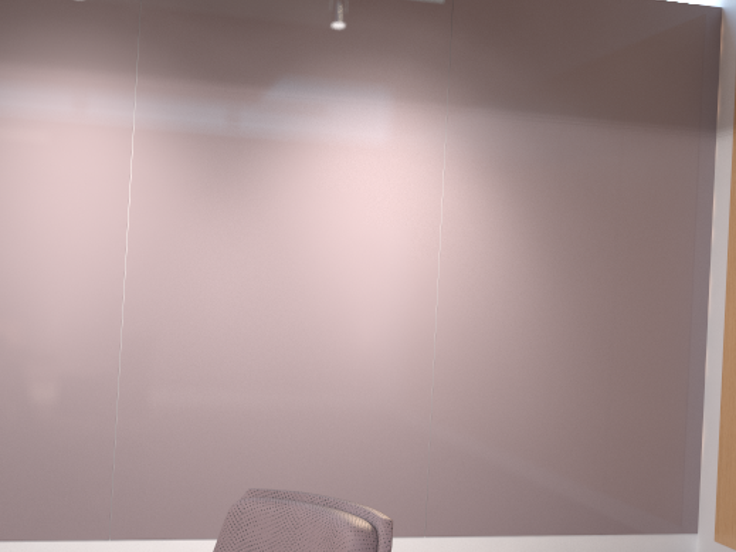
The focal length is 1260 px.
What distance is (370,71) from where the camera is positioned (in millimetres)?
6393

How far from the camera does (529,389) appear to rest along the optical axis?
6.58 metres

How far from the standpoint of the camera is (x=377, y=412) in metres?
6.41

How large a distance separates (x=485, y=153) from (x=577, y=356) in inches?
46.7

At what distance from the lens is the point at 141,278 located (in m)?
6.15

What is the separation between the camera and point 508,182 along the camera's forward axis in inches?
258

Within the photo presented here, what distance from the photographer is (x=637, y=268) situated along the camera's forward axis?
6714mm

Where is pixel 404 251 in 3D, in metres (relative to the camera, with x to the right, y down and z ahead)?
(0.19, -0.12, 6.43)

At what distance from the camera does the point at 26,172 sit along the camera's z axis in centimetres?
604

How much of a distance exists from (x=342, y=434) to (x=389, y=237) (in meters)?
1.02

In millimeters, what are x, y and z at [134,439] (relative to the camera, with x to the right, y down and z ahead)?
(-1112, 779, 6149)

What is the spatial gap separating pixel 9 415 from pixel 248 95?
1888 mm

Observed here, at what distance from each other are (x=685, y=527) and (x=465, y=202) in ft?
7.10

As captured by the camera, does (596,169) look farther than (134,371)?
Yes

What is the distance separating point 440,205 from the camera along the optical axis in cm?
647

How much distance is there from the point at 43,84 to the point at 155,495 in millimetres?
2024

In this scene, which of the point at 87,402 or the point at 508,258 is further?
the point at 508,258

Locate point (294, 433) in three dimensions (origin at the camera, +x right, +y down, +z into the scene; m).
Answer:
(-0.36, 0.78, 6.32)

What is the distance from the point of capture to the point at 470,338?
651 centimetres

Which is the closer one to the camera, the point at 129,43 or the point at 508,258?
the point at 129,43

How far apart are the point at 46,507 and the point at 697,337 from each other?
3.47 metres
